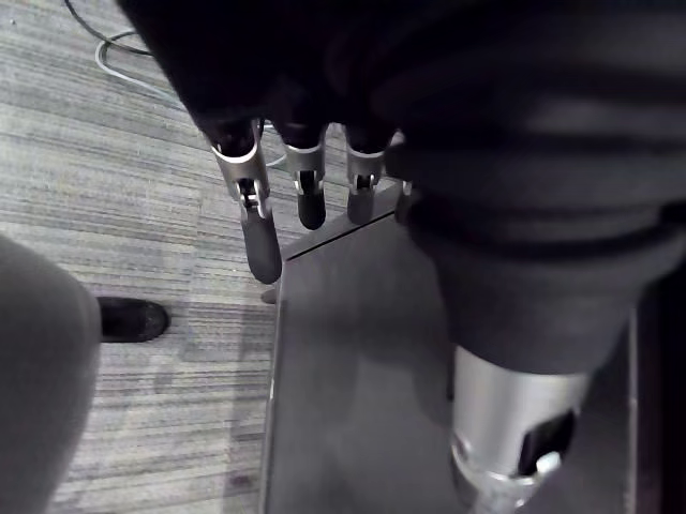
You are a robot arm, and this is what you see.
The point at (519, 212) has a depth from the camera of 5.6 cm.
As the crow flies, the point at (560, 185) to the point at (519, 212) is 0.7 cm.
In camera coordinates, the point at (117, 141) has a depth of 50.8 cm.
